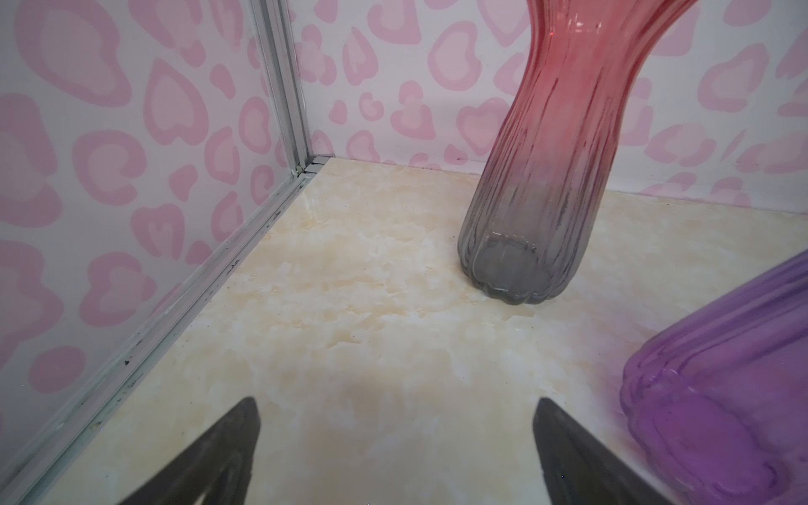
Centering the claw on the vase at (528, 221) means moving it 10 centimeters right and 1 centimeter up.
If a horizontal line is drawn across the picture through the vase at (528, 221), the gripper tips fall below it.
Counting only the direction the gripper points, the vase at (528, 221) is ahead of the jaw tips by 13 centimeters.
